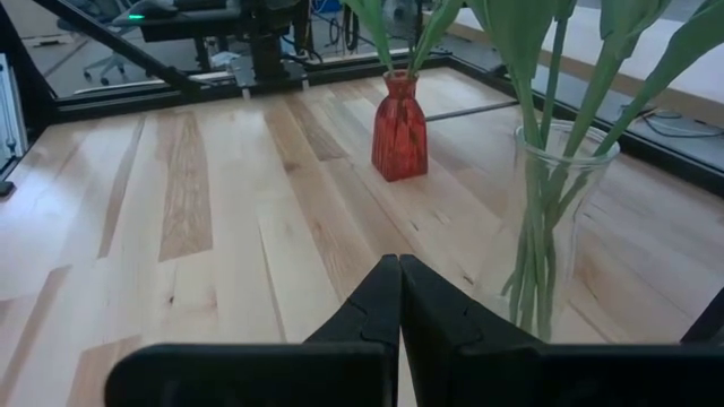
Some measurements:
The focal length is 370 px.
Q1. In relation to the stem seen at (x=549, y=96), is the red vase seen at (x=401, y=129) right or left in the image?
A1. left

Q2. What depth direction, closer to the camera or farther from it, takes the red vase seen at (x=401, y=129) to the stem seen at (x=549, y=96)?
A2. closer

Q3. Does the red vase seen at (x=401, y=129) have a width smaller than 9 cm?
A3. yes

